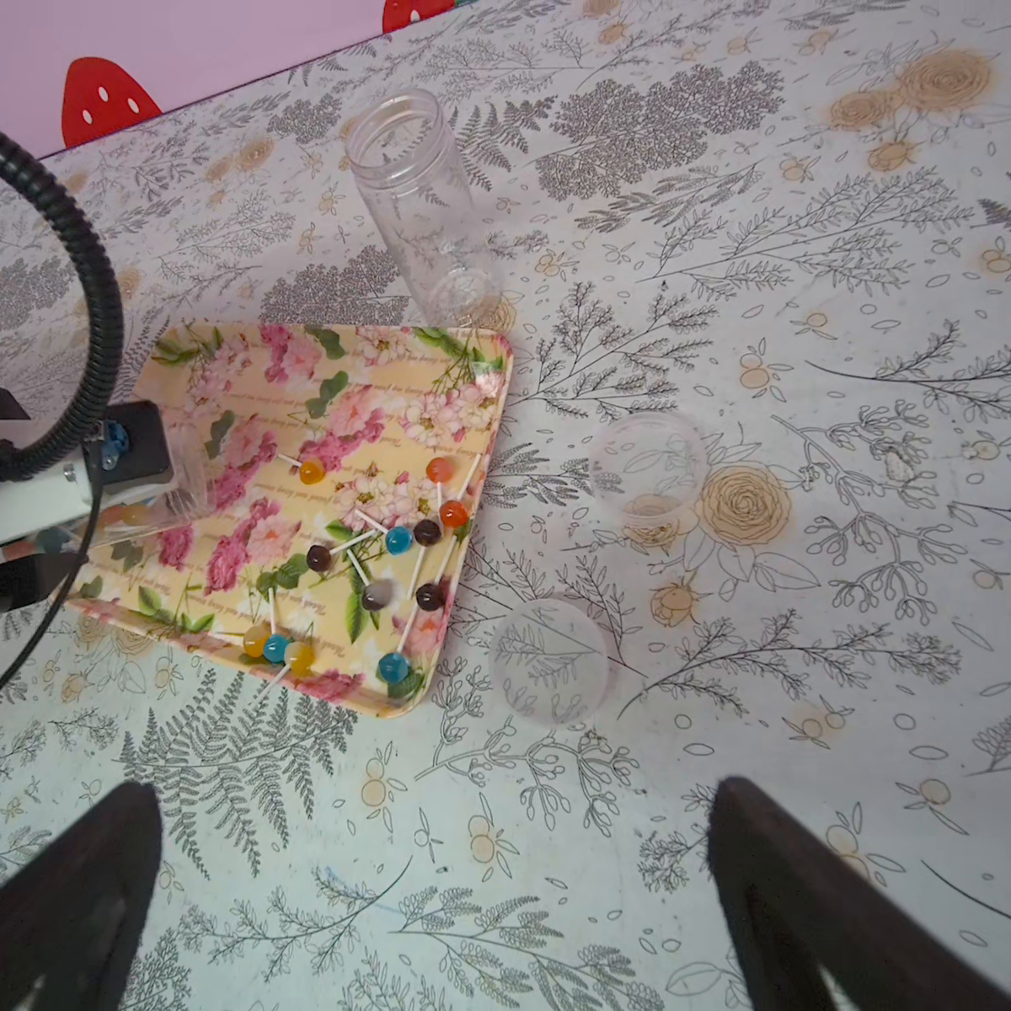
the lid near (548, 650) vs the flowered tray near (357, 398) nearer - The lid
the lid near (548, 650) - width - 2.1 inches
